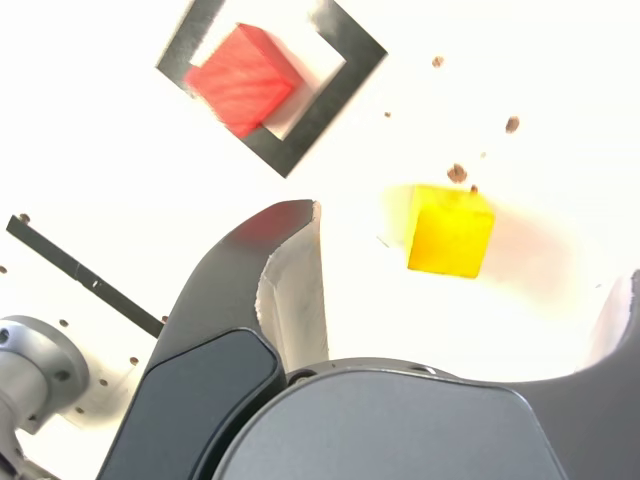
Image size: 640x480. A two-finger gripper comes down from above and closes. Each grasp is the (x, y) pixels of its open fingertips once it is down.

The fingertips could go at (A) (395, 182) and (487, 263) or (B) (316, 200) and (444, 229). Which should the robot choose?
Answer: A

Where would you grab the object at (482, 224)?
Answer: [[391, 215], [494, 231]]

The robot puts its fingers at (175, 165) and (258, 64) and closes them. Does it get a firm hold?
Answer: No

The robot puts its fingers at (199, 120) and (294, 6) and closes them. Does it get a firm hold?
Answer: Yes

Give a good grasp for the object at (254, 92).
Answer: [[204, 19], [304, 139]]

